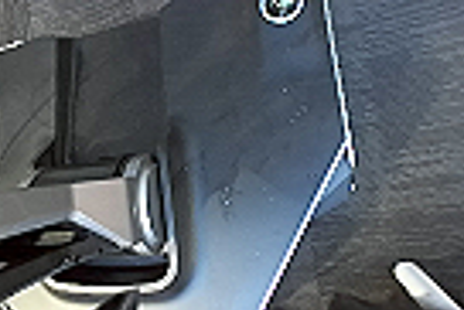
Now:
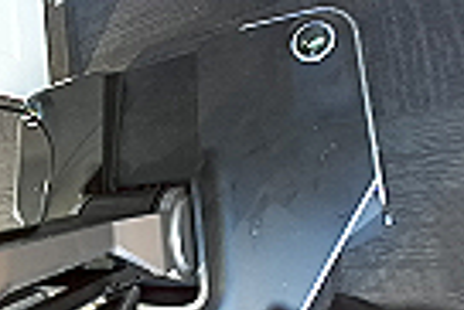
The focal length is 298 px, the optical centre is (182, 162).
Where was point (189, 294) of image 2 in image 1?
[158, 271]
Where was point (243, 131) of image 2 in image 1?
[212, 96]
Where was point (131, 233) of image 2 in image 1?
[92, 197]
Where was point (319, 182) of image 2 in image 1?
[290, 146]
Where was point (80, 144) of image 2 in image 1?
[29, 116]
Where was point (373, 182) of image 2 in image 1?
[342, 145]
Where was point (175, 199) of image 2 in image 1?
[141, 165]
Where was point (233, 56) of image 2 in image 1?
[200, 17]
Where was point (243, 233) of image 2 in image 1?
[215, 202]
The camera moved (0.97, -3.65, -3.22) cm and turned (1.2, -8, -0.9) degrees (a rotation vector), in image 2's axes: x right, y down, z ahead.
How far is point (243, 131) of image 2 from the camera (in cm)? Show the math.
In image 1: (212, 96)
Lens distortion: small
Without the rotation = (212, 96) rotated by (-1.2, 8, 0.9) degrees = (256, 102)
Parallax in y = 102 − 131 = -29 px
Pixels from centre = 102 − 162 = -60 px
Depth = (focal length × move down − pixels from centre × move ahead) / parallax = (298 × (-3.65) − (-60) × (-3.22)) / (-29) = (-1087.7 − 193.2) / (-29) = -1280.9 / (-29) = 44.2 cm
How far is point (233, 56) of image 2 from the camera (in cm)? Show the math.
In image 1: (200, 17)
Lens distortion: small
Without the rotation = (200, 17) rotated by (-1.2, 8, 0.9) degrees = (244, 23)
Parallax in y = 23 − 56 = -33 px
Pixels from centre = 23 − 162 = -139 px
Depth = (focal length × move down − pixels from centre × move ahead) / parallax = (298 × (-3.65) − (-139) × (-3.22)) / (-33) = (-1087.7 − 447.58) / (-33) = -1535.28 / (-33) = 46.5 cm
